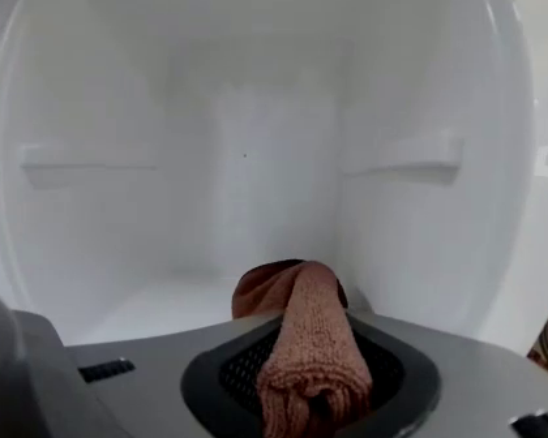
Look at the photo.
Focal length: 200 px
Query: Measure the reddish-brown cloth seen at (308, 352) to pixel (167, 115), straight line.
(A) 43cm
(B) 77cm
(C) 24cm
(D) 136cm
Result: C
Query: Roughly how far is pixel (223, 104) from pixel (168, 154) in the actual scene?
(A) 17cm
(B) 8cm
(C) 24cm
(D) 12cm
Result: B
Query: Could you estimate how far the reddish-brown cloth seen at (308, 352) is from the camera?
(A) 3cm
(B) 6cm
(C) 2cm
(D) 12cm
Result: B
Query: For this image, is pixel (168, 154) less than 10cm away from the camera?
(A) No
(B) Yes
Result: A
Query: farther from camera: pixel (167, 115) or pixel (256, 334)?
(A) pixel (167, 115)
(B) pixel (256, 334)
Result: A
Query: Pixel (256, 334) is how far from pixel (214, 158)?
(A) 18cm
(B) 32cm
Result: A
